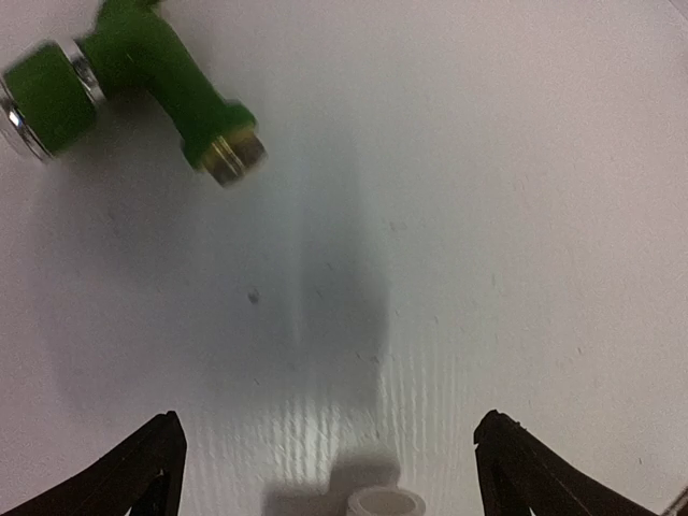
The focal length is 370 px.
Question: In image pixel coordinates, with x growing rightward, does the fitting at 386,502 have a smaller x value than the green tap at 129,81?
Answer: No

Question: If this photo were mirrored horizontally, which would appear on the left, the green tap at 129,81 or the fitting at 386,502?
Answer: The fitting

